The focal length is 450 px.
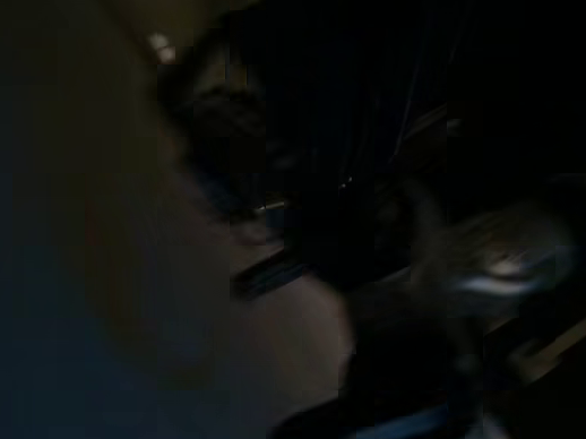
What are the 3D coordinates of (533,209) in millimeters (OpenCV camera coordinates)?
(138, -5, 254)

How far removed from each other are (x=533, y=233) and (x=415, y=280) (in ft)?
0.345

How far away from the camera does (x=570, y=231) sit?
24.8 cm

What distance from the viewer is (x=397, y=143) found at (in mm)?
83

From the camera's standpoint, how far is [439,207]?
201 millimetres

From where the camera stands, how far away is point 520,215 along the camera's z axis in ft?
0.831

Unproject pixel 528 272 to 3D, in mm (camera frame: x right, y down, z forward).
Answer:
(130, 29, 242)

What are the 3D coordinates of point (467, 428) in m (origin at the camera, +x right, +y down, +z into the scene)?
(0.060, 0.072, 0.150)

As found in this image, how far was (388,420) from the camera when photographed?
158 mm

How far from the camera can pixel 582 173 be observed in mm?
260

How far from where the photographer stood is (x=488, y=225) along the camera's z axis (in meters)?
0.246

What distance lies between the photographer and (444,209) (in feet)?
0.682

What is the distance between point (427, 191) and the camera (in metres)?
0.199
